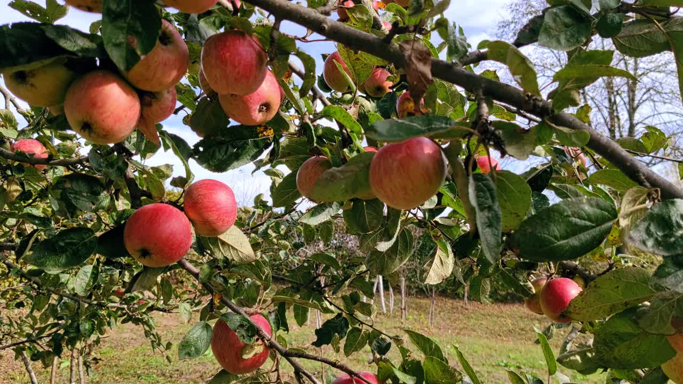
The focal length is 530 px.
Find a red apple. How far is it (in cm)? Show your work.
Position in the image: (407, 172)
Edges: (373, 192), (443, 153)
Size in the image = √((443 − 373)² + (192 − 153)²) = 80 px
True size ≈ 7.8 cm
Distance = focal length × true size / size in the image = 530 × 7.8 / 80 = 51.7 cm
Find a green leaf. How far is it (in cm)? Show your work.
Position in the image: (565, 230)
Edges: (511, 247), (615, 211)
Size in the image = √((615 − 511)² + (247 − 211)²) = 110 px
True size ≈ 10.5 cm
Distance = focal length × true size / size in the image = 530 × 10.5 / 110 = 50.6 cm
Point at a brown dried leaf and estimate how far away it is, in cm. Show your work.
Position in the image: (417, 67)
Edges: (413, 39), (417, 104)
Size in the image = √((417 − 413)² + (104 − 39)²) = 65 px
True size ≈ 6.1 cm
Distance = focal length × true size / size in the image = 530 × 6.1 / 65 = 49.7 cm
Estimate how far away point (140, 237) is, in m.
0.724
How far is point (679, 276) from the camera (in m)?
0.487
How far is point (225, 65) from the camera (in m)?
0.566
